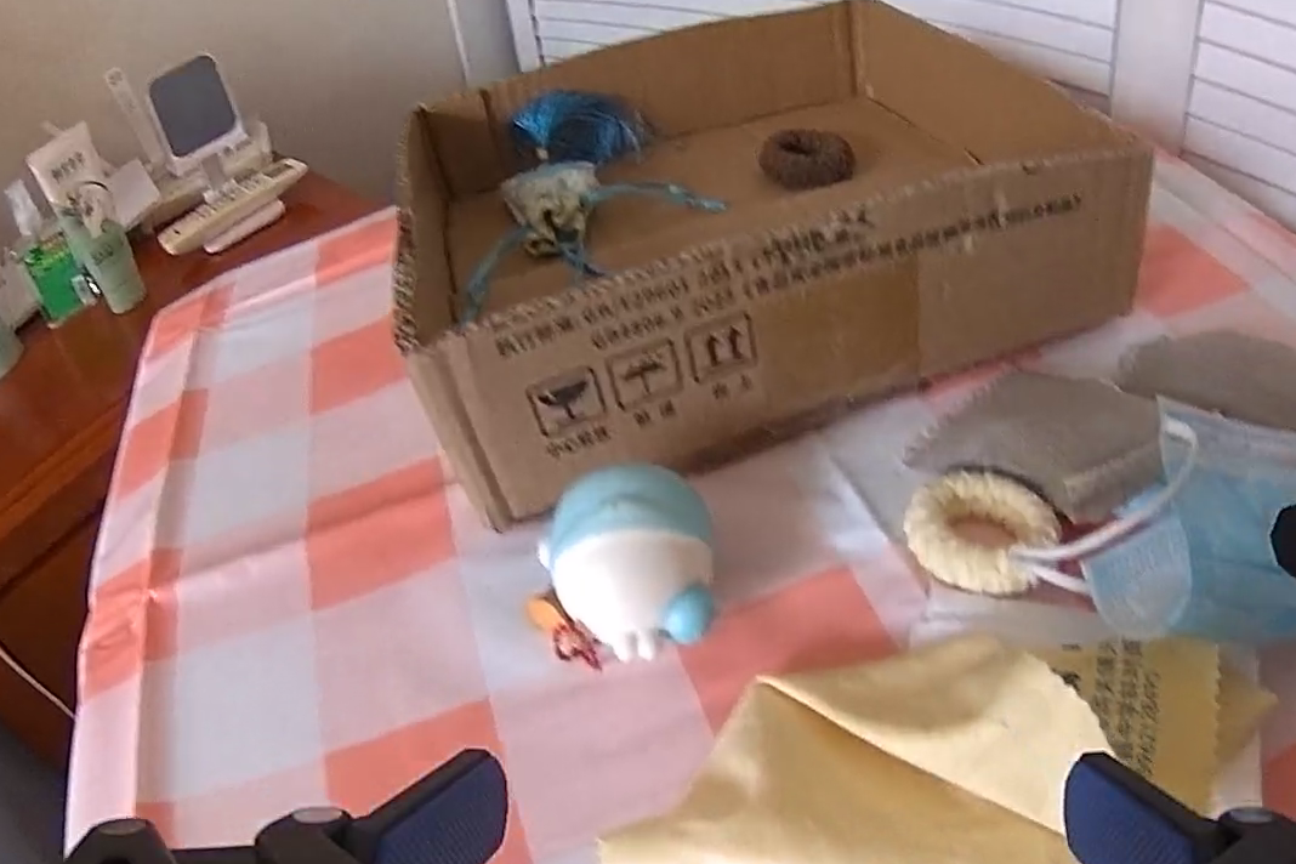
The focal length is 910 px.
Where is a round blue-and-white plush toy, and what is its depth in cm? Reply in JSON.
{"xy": [630, 539], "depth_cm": 23.1}
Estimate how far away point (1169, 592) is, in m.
0.21
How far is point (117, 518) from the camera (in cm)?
31.4
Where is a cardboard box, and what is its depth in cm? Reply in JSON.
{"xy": [988, 221], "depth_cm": 26.9}
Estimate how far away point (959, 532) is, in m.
0.27
